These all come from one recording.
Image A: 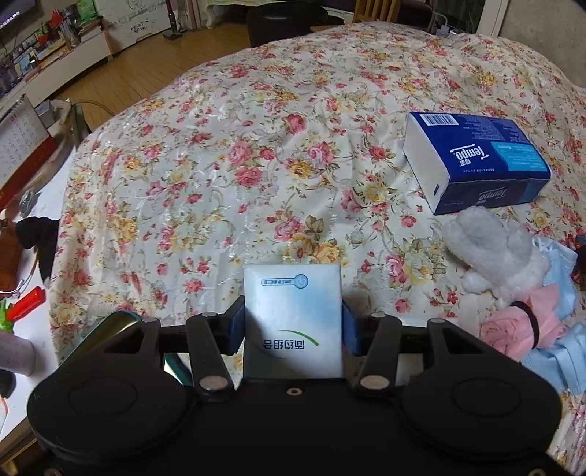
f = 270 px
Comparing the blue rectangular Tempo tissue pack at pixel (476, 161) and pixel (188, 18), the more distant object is pixel (188, 18).
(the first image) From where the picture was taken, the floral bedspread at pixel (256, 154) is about 26.4 cm away.
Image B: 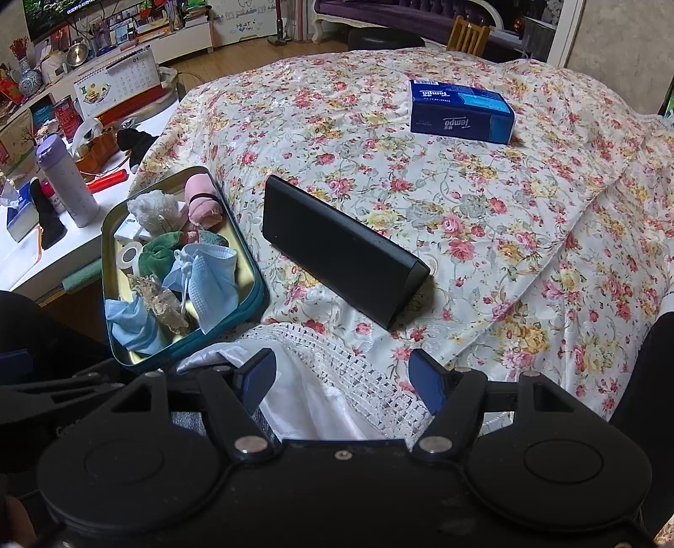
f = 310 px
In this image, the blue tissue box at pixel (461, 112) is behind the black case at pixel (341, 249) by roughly 11.9 cm.
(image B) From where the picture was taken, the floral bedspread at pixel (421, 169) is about 35.0 cm away.
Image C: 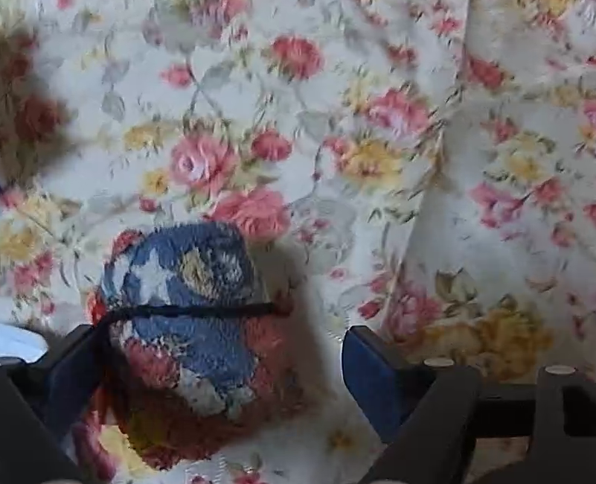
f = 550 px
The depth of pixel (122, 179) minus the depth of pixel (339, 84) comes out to -3.2 cm.
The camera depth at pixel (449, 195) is 21.3 cm.
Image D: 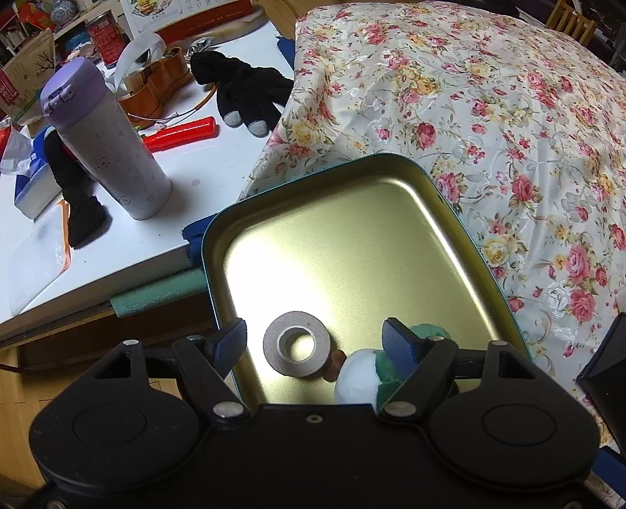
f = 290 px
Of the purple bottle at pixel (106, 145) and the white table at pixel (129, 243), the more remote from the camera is the white table.
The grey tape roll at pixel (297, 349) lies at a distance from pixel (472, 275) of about 14.9 cm.
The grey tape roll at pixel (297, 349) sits 20.7 cm from the camera.
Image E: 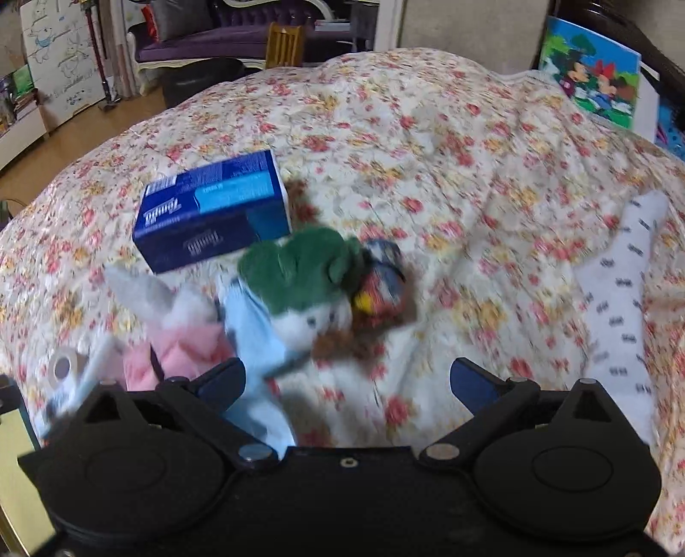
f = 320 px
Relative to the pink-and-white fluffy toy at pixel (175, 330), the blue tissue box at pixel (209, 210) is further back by 6.7 cm.
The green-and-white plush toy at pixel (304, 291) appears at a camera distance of 18.7 cm.
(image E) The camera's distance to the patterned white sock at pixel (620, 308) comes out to 23.5 cm.
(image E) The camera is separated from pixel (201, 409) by 6.9 cm.
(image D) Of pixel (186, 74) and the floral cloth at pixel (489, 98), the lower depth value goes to the floral cloth at pixel (489, 98).
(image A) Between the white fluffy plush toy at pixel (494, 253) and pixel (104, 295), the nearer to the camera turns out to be the white fluffy plush toy at pixel (494, 253).
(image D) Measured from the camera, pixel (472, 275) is 21.1 cm away.
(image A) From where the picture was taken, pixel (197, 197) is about 25.5 cm away.
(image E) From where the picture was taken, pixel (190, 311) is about 20.8 cm away.
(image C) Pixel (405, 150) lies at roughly 21.8 cm from the camera.
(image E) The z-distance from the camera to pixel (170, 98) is 100.3 cm.
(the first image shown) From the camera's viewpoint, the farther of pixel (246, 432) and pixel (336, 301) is pixel (336, 301).
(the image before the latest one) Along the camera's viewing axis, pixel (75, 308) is 28.1 cm out.
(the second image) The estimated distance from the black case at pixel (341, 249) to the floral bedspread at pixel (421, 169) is 17.5 cm.
